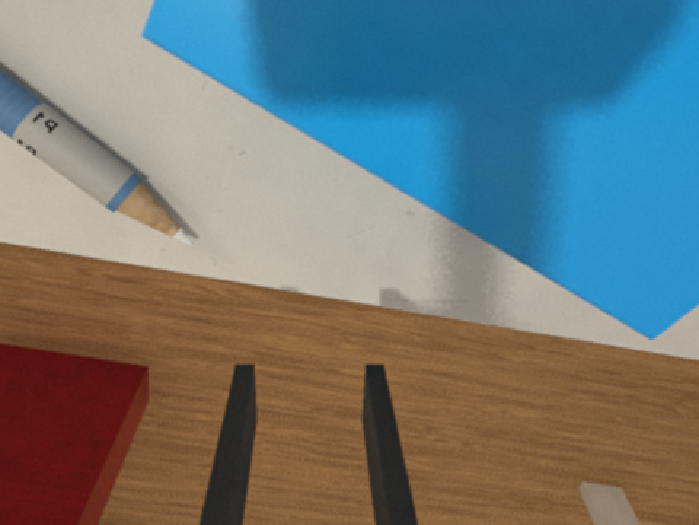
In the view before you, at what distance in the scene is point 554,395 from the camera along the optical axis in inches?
59.42

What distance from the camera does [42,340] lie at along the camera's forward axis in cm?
137.7

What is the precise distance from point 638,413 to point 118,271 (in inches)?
59.81

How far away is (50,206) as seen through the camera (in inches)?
8.11

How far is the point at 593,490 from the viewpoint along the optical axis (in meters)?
1.703

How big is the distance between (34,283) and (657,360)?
167.2cm

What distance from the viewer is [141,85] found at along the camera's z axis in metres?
0.180

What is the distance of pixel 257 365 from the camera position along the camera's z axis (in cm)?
143.5

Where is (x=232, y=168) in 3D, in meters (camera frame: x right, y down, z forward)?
(-0.046, -0.037, 0.198)

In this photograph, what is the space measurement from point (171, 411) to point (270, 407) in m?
0.309

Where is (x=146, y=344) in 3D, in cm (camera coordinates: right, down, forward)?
(-56.7, 22.9, 138.9)

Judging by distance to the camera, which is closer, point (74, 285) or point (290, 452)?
point (74, 285)

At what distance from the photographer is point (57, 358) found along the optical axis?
137.8 centimetres

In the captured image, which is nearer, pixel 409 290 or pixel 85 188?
pixel 85 188

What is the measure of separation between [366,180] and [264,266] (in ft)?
0.196

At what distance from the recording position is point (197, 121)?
0.617 feet
